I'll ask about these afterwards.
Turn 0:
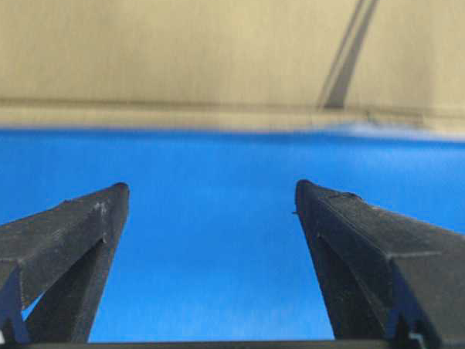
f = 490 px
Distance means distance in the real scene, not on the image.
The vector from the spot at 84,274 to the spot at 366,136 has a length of 0.11 meters.
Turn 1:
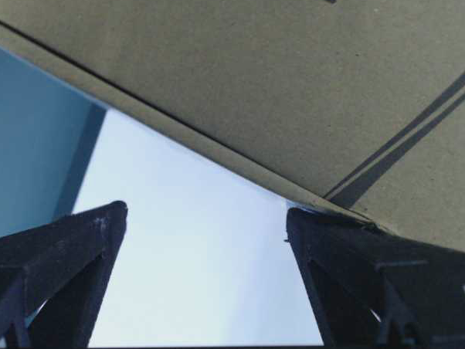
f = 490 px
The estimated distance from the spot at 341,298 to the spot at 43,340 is 0.08 meters.
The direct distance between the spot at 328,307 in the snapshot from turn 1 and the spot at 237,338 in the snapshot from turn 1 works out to 0.24 meters.
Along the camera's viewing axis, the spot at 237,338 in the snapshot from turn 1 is 0.36 meters out.
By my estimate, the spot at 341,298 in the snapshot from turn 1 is 0.13 meters from the camera.
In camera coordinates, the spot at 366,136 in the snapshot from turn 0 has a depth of 0.19 meters.
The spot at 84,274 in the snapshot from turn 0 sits 0.13 meters from the camera.
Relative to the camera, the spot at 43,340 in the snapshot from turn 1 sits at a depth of 0.12 meters.
